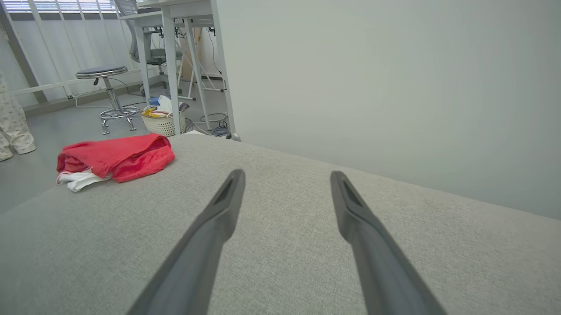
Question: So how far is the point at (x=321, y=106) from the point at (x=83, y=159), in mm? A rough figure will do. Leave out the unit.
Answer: 568

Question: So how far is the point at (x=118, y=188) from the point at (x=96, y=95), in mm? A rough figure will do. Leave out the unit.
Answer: 2798

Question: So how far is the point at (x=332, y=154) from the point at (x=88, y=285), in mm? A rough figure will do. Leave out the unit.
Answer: 612

